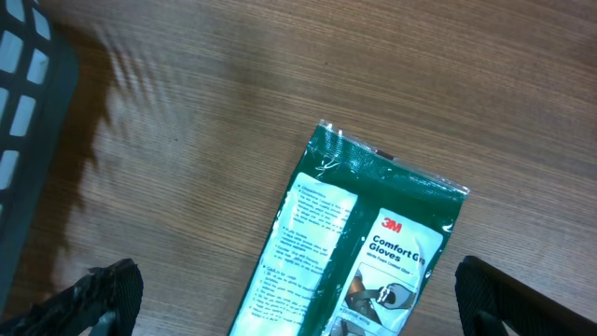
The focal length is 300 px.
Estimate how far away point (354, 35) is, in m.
0.26
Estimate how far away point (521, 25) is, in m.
0.27
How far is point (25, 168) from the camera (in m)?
0.21
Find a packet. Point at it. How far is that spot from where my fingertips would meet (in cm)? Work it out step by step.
Where the fingertips would meet: pixel (296, 275), depth ≈ 9.5 cm
Packet: pixel (367, 214), depth ≈ 24.1 cm
Forward = object depth - fingertip depth = 24.1 - 9.5 = 14.6 cm
Right of the fingertips ≈ 5.5 cm
Down from the fingertips ≈ 0.3 cm
Straight-line distance = √(forward² + right² + down²) = √(14.6² + 5.5² + 0.3²) = 15.6 cm
